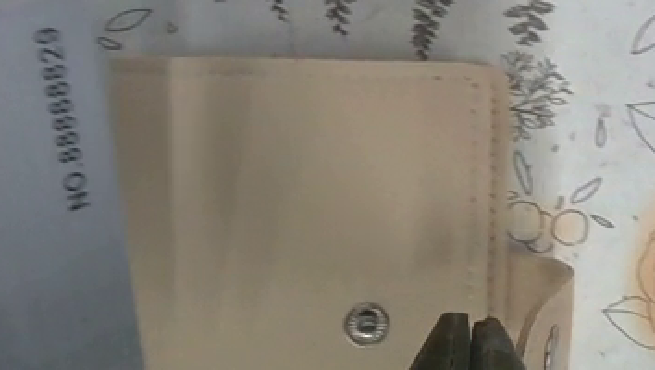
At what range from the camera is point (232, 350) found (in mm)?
162

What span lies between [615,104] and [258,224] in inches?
3.13

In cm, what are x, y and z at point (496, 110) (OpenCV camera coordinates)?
(3.5, -1.5, 16.2)

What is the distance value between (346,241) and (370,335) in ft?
0.06

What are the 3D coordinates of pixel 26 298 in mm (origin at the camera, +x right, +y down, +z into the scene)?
(-38, 15, 110)

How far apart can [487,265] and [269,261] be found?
43 millimetres

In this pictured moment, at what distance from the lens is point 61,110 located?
104 mm

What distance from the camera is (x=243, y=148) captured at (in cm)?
15.8

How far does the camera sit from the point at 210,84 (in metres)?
0.16

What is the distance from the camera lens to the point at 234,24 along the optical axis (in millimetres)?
171

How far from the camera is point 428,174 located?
6.22 inches

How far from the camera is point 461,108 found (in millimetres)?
158

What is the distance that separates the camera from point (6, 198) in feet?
0.34

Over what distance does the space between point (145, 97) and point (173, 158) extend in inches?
0.48

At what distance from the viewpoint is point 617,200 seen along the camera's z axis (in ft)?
0.56

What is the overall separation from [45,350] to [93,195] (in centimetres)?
2.3

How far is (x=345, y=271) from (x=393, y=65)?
4.1cm

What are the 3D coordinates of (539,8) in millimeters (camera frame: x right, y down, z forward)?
(45, -37, 166)
